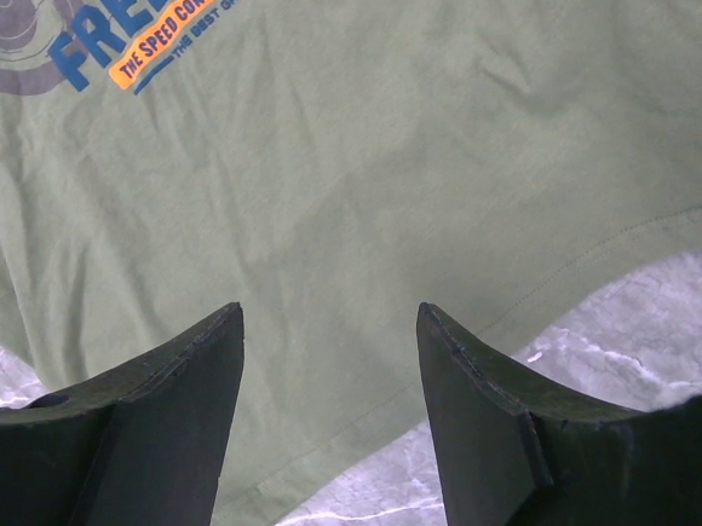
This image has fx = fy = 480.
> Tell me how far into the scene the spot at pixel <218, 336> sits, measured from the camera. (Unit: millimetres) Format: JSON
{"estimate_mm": 117}
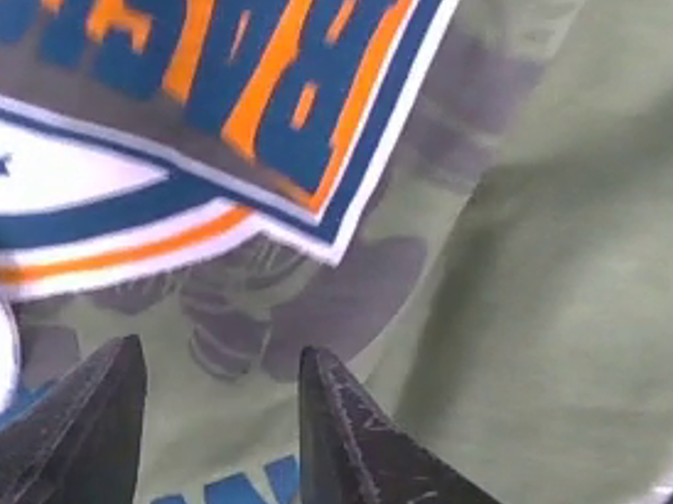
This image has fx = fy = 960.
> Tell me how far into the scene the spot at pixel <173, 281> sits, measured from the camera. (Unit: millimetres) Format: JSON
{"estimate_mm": 172}
